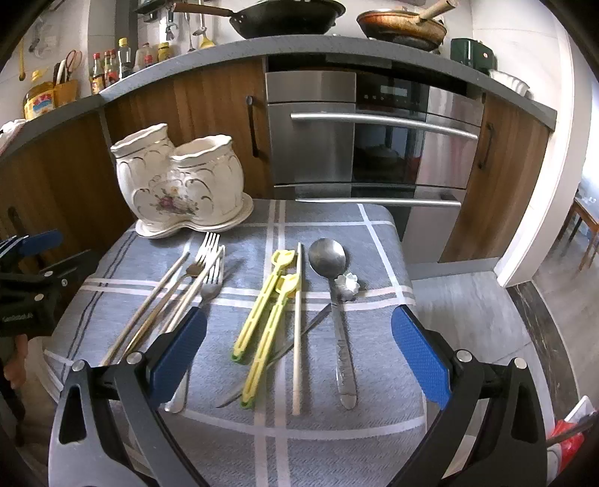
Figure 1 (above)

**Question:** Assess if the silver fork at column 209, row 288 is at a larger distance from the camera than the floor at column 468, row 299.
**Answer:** nope

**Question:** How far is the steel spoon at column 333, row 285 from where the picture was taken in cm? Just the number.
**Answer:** 22.8

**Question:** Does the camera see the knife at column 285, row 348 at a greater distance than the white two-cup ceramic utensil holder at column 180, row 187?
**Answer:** nope

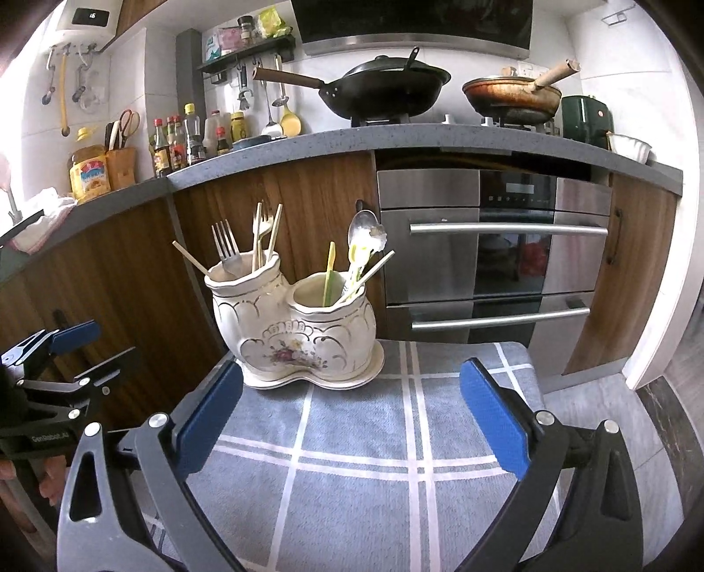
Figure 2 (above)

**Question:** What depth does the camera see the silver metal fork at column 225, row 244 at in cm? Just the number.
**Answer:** 28.6

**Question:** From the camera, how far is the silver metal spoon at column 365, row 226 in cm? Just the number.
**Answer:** 28.5

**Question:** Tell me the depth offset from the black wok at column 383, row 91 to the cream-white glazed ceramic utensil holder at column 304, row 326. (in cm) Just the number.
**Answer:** -27.1

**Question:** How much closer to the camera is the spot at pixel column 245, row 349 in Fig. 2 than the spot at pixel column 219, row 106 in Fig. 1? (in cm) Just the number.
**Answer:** 17.9

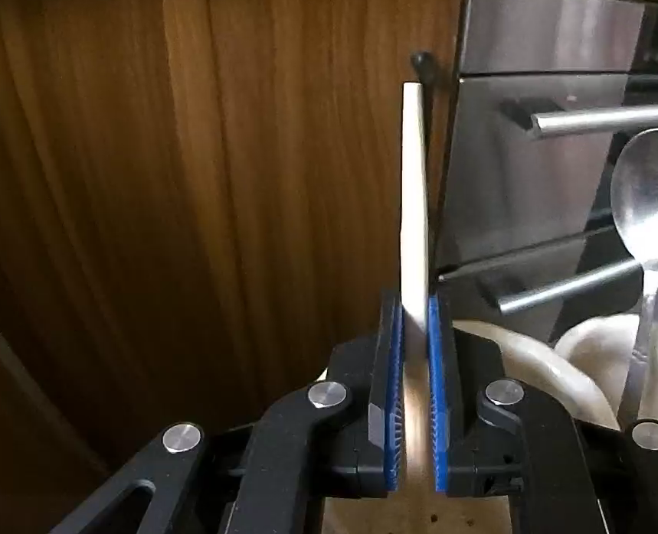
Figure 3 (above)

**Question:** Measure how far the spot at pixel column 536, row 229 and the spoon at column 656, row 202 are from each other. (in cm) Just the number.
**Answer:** 34.4

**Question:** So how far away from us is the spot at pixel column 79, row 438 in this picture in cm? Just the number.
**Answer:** 53.4

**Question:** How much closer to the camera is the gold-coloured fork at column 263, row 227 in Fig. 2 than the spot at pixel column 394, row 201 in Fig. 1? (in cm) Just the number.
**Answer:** 26.1

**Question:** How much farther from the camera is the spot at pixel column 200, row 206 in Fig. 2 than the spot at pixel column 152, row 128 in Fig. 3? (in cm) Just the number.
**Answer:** 21.3

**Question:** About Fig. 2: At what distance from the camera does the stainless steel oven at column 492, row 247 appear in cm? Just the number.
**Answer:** 50.8

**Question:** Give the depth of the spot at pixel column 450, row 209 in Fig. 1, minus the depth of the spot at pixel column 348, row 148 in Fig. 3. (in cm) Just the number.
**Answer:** 24.3

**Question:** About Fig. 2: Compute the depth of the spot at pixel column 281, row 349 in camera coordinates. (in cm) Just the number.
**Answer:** 27.1

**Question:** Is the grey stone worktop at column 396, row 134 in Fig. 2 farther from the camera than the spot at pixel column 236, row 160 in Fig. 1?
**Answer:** yep

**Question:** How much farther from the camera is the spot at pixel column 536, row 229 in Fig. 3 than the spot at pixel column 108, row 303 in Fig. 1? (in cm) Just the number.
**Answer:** 27.6

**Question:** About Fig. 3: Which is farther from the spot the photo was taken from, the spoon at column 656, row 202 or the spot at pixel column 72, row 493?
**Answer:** spot at pixel column 72, row 493

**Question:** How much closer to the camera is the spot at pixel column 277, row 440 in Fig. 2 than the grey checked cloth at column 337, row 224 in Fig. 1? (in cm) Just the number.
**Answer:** 6.0

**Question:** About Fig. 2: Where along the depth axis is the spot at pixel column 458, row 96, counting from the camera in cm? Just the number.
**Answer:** 78.7

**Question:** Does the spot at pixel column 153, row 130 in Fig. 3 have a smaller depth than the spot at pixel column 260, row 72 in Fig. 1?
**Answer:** yep

